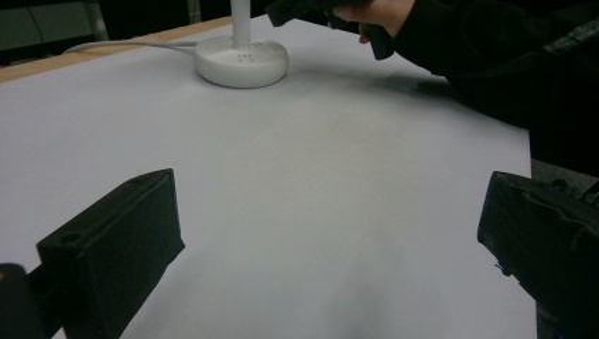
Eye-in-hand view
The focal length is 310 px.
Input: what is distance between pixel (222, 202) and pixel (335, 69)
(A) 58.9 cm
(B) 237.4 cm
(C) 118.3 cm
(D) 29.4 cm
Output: (D)
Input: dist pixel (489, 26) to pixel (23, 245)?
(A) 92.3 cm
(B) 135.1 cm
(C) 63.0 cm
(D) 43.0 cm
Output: (D)
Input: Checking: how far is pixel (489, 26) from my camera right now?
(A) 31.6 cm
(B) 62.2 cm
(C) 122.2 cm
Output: (A)
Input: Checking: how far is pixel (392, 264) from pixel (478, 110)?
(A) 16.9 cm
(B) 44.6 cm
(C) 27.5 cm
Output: (C)
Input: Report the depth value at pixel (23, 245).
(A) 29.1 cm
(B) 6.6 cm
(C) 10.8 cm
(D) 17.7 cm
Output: (D)
